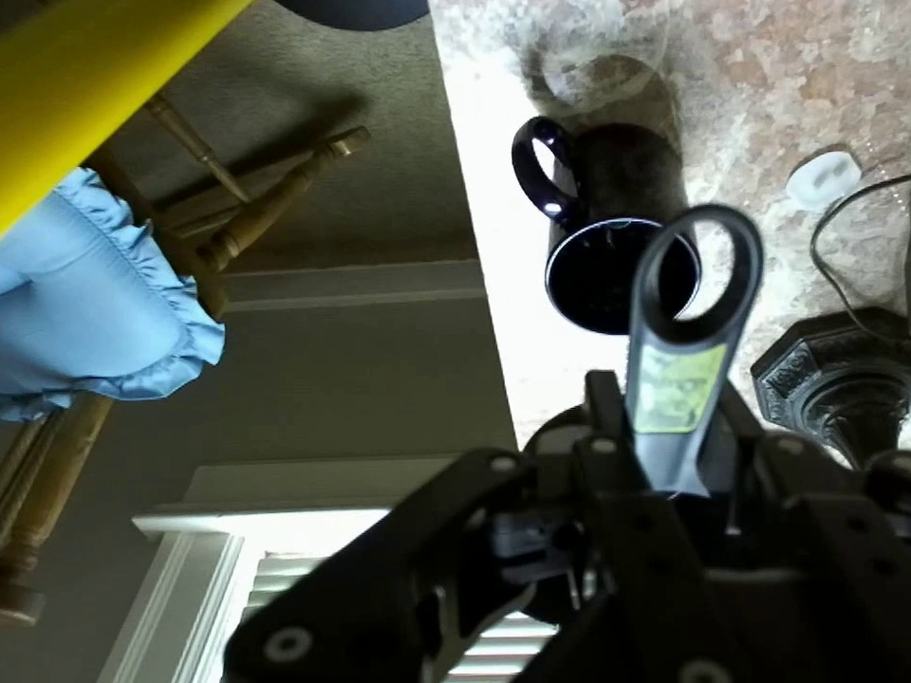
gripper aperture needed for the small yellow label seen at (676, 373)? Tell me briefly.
Just about 1.5 cm.

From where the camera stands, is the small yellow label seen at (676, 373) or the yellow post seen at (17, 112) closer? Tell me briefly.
The small yellow label is nearer the lens.

